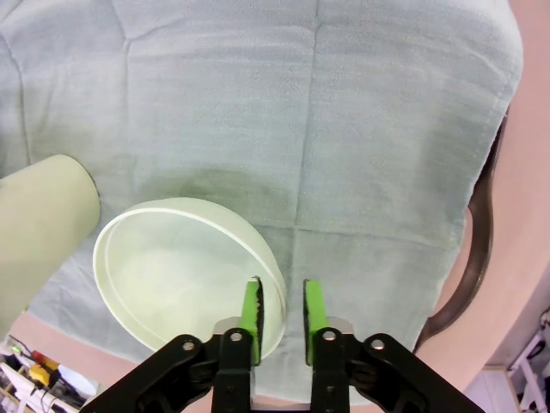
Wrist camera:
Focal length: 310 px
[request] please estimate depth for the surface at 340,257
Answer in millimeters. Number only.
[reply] 190
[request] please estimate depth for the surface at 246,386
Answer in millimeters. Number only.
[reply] 78
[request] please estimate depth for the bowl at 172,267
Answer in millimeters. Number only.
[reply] 179
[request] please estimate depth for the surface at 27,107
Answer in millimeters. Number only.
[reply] 176
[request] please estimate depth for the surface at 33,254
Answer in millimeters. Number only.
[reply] 131
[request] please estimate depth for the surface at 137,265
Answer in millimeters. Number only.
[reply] 174
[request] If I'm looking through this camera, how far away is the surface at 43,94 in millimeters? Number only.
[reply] 171
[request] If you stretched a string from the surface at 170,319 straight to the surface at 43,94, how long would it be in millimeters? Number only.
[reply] 185
